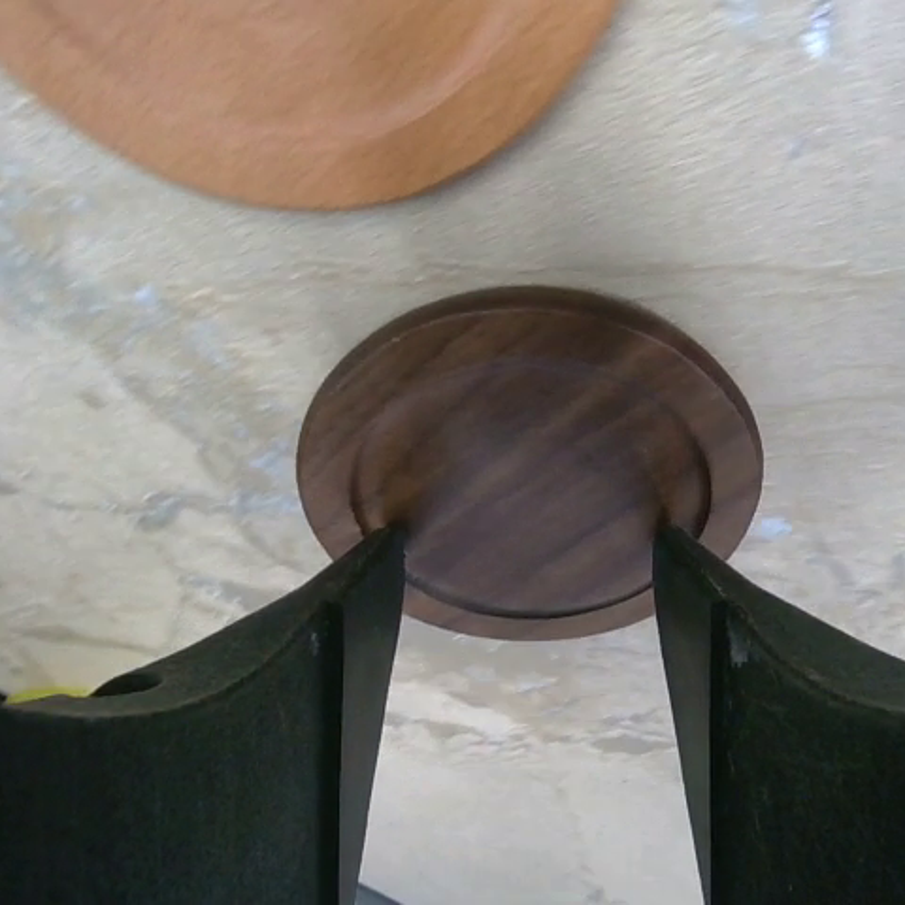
open gripper how much for the dark brown coaster at pixel (x=530, y=434), in millimeters? Return JSON.
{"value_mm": 87}

Is it the dark brown coaster at pixel (x=530, y=434) or the light brown coaster at pixel (x=278, y=85) that's closer to the camera? Return JSON.
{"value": "light brown coaster"}

